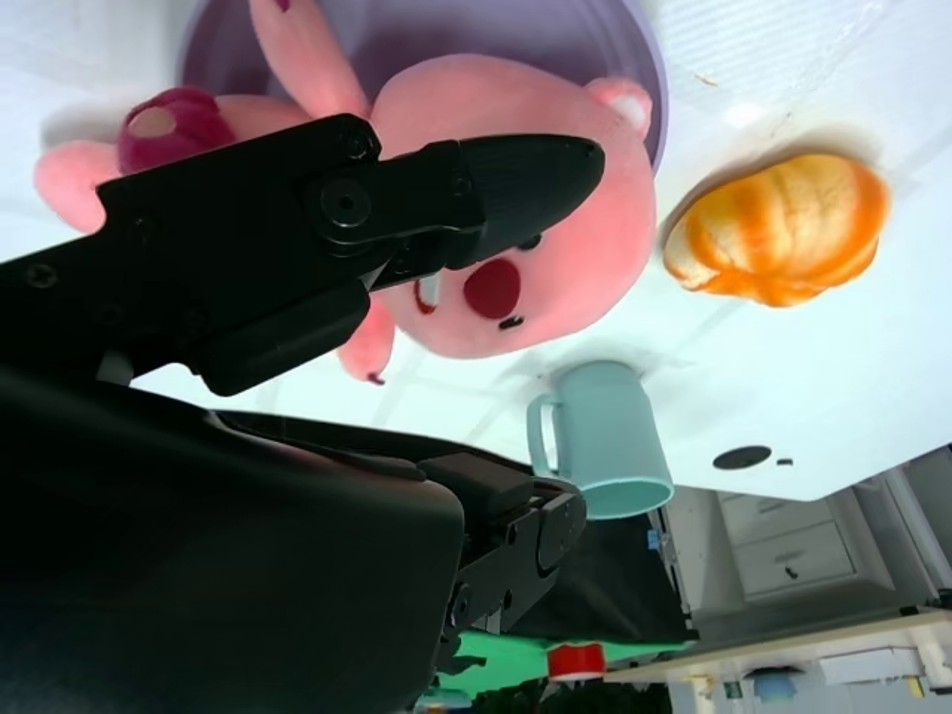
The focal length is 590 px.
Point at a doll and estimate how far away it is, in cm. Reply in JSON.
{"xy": [588, 246], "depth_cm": 19.6}
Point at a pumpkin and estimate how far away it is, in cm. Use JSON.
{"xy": [781, 223], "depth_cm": 27.3}
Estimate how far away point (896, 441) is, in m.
0.580
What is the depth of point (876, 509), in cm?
165.4
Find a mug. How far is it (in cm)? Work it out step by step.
Pixel: (601, 433)
Edge pixels: (572, 367), (615, 517)
Size in the image = √((615 − 572)² + (517 − 367)²) = 156 px
Real size ≈ 11.4 cm
Distance = focal length × real size / size in the image = 590 × 11.4 / 156 = 43.1 cm
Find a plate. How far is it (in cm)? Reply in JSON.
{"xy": [647, 76], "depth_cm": 22.4}
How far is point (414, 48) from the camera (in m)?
0.229
